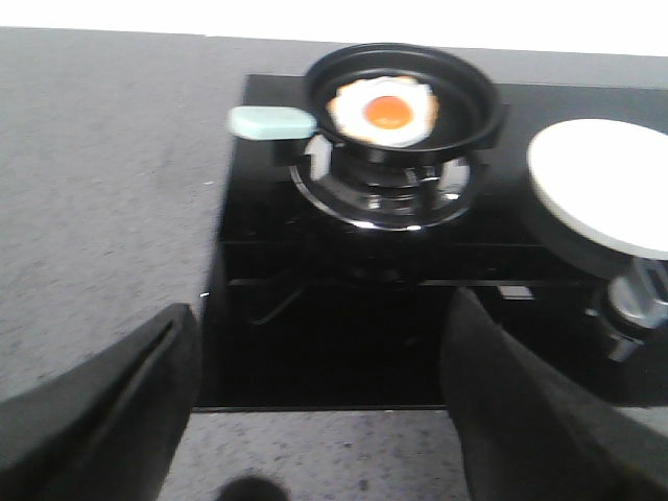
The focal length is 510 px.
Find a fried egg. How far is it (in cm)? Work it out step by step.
Pixel: (386, 110)
Edge pixels: (329, 111), (436, 111)
Apparent size = 436 - 329 = 107 px
Physical size ≈ 9.1 cm
Distance = focal length × physical size / apparent size = 510 × 9.1 / 107 = 43.4 cm
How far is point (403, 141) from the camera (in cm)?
40.7
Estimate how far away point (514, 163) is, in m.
0.50
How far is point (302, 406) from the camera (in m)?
0.32
